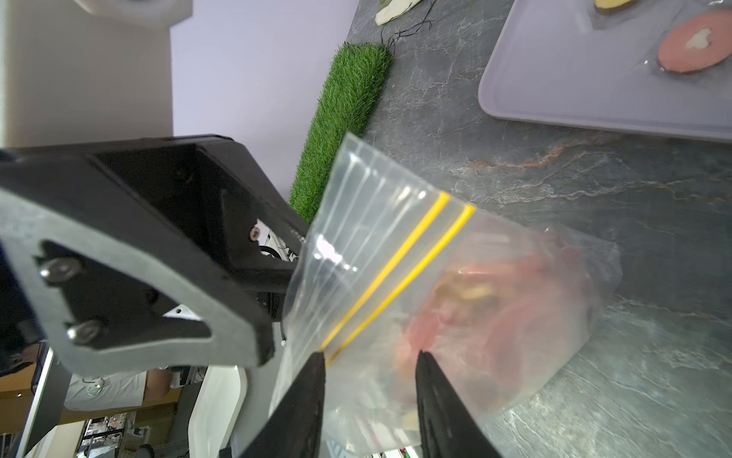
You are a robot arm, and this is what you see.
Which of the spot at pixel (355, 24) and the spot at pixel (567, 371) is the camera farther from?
That's the spot at pixel (355, 24).
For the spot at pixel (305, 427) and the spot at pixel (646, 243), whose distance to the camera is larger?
I think the spot at pixel (646, 243).
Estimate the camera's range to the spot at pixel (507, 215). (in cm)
Roughly 22.2 centimeters.
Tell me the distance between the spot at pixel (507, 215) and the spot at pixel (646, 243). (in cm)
Around 8.4 centimeters, point to point.
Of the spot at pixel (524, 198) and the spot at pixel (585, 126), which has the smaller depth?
The spot at pixel (585, 126) is in front.
